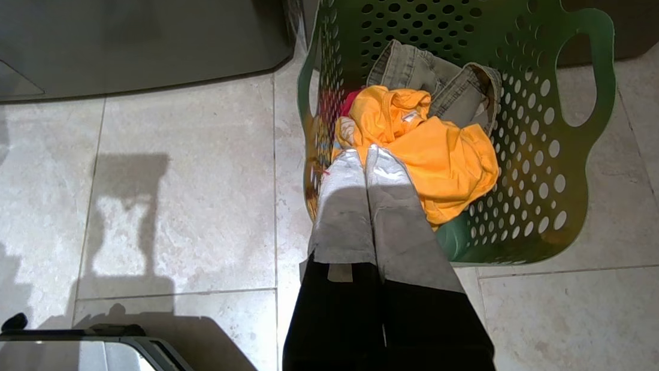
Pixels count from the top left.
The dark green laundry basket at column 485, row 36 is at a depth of 559 mm.
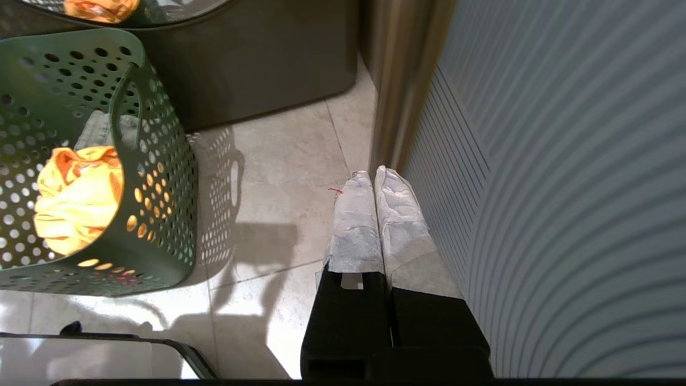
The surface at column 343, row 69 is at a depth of 780 mm.
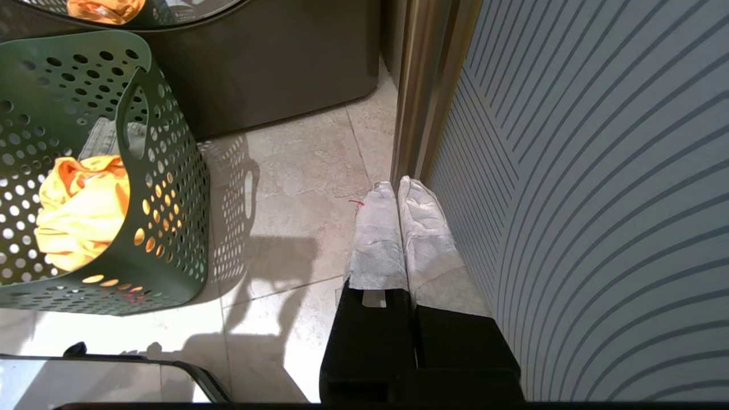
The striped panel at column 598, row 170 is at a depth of 203 mm.
